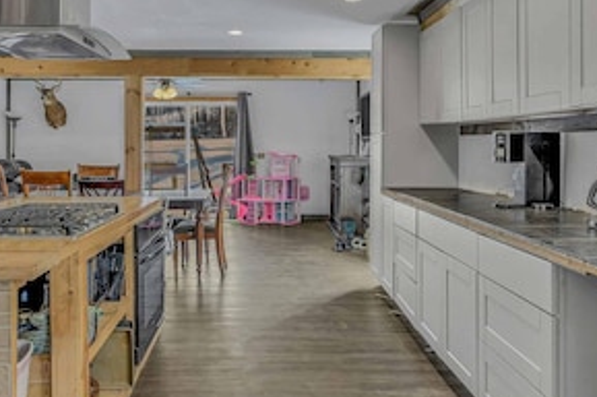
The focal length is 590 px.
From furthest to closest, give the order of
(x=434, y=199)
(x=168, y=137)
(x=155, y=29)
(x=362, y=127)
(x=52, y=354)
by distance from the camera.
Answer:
(x=168, y=137)
(x=362, y=127)
(x=155, y=29)
(x=434, y=199)
(x=52, y=354)

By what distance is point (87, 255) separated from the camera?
6.94ft

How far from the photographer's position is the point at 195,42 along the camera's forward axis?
18.7 ft

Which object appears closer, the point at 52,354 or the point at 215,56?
the point at 52,354

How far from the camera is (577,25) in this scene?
2.33m

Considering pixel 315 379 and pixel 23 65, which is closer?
pixel 315 379

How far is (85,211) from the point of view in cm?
263

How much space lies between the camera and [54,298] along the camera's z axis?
201 centimetres

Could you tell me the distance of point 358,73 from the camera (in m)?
6.44

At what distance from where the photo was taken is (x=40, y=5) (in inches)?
94.0

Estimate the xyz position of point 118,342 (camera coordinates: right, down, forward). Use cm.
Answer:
(-84, 65, 276)

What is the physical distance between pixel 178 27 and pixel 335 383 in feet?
10.8

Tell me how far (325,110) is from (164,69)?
12.8 ft

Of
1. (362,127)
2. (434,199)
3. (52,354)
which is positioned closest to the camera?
(52,354)

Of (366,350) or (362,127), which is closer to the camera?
(366,350)

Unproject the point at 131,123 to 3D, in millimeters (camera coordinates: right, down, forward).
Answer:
(-1874, -855, 6375)

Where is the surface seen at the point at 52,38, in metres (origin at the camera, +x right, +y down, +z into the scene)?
(-1.08, -0.70, 2.45)

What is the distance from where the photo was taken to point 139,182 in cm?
644

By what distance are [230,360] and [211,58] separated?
381 cm

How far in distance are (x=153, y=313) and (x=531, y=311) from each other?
6.66 ft

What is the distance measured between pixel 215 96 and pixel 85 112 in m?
2.13

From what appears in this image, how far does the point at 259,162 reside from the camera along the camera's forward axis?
9.52 m

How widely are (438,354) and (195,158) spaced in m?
7.42
